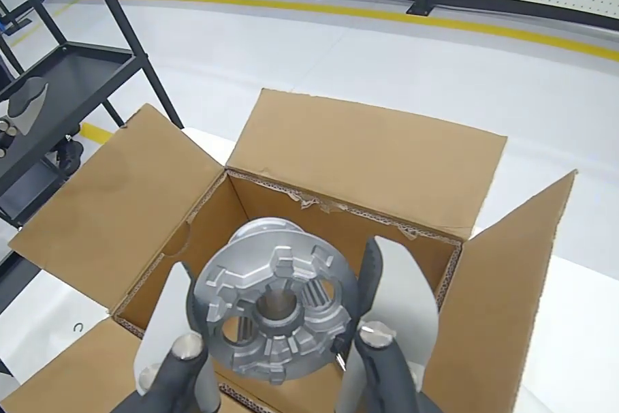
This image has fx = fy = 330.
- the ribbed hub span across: 48 millimeters
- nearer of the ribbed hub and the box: The ribbed hub
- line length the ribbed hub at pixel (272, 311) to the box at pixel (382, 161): 295 millimeters
